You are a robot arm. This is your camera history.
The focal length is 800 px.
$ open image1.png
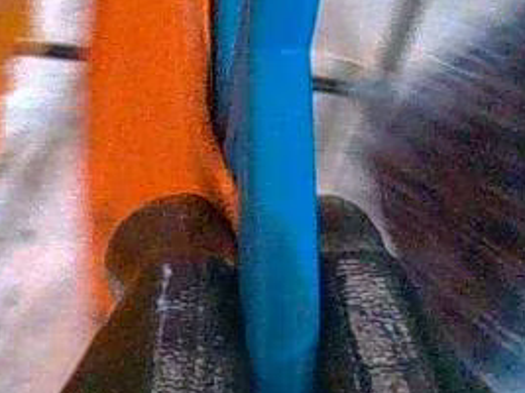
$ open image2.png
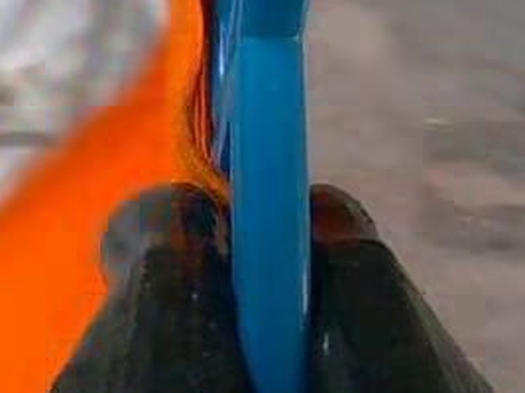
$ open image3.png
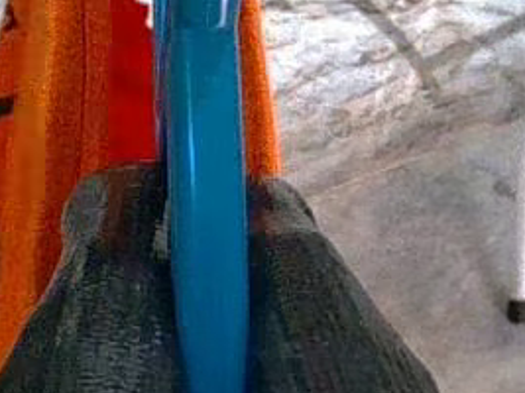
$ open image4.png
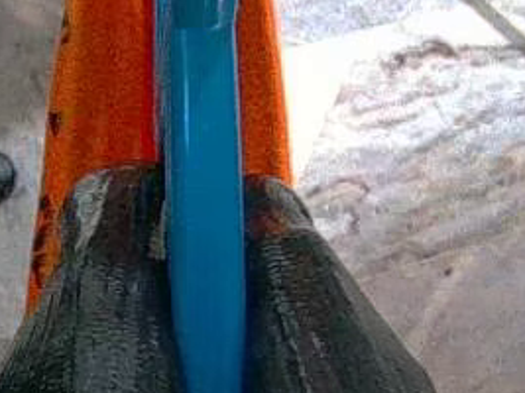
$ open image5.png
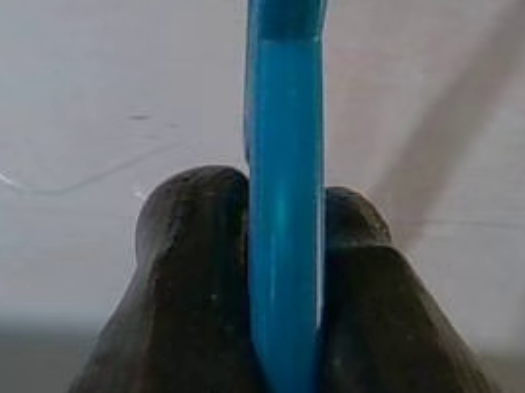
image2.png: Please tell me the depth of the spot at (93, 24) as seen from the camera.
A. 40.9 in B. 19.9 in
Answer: A.
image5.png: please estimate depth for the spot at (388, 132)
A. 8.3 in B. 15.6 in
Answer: A.
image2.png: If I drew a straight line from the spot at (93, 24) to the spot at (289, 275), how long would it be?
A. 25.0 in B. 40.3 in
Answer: B.
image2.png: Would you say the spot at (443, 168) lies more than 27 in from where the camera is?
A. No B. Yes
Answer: B.
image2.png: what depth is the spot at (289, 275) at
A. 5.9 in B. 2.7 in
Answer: B.
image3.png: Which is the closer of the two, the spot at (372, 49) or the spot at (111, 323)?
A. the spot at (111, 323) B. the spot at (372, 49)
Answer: A.
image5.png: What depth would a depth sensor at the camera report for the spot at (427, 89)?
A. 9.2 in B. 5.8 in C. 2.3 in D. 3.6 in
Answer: A.
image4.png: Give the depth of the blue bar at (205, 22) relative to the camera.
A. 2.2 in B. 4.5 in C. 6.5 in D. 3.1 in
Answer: D.
